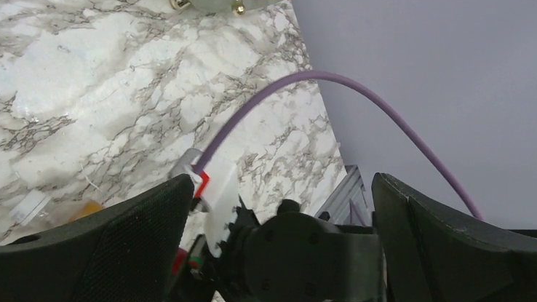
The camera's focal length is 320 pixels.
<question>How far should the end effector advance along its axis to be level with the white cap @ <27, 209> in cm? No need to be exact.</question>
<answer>7 centimetres.</answer>
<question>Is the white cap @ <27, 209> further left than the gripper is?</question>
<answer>Yes.</answer>
